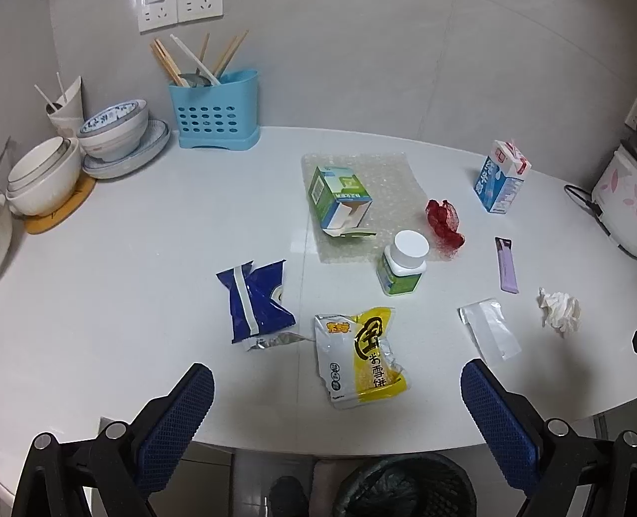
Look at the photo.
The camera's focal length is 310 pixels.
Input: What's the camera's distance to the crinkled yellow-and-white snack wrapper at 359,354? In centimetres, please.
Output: 27.9
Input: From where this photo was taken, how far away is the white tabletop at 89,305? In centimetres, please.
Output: 30.5
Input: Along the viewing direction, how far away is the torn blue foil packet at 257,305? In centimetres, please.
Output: 28.8
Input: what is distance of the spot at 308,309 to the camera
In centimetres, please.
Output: 32.1
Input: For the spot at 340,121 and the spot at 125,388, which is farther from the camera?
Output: spot at 340,121
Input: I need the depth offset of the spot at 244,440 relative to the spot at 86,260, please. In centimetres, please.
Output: -11.7
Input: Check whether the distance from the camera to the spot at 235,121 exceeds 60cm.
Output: no
